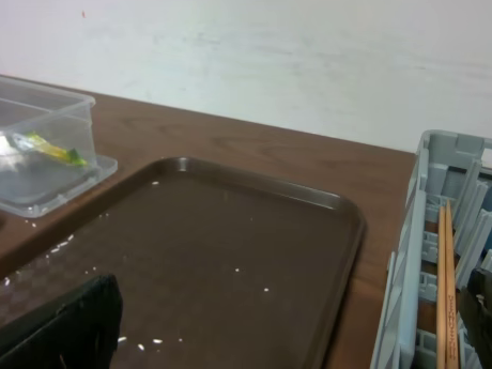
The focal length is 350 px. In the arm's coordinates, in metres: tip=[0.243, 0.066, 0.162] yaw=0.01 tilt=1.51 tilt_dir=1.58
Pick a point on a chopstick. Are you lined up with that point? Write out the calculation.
Chopstick: at (442, 346)
Where the gripper would land, going straight down: below the picture
Error right in the picture ≈ 0.121 m
Error up in the picture ≈ 0.100 m
Picture right, in the arm's axes = (cos(yaw), sin(yaw)) = (cos(0.01), sin(0.01)) = (1.000, 0.010)
Picture up, in the arm's axes = (-sin(yaw), cos(yaw)) = (-0.010, 1.000)
Move = error right · picture right + error up · picture up = 0.121 · (1.000, 0.010) + 0.100 · (-0.010, 1.000) = (0.120, 0.101) m
New position = tip + move = (0.243, 0.066) + (0.120, 0.101) = (0.363, 0.167) m
Distance to move = √(0.120² + 0.101²) = 0.157 m
Lined up (within 0.02 m)? 0.157 ≥ 0.02, so no
